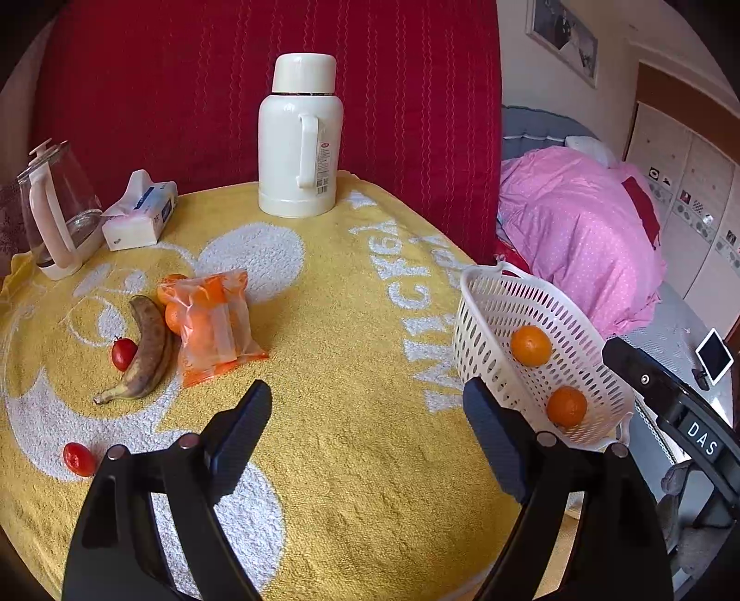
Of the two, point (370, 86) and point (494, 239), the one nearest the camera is point (370, 86).
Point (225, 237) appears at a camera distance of 33.4 cm.
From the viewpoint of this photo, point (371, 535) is 13.4 cm away.
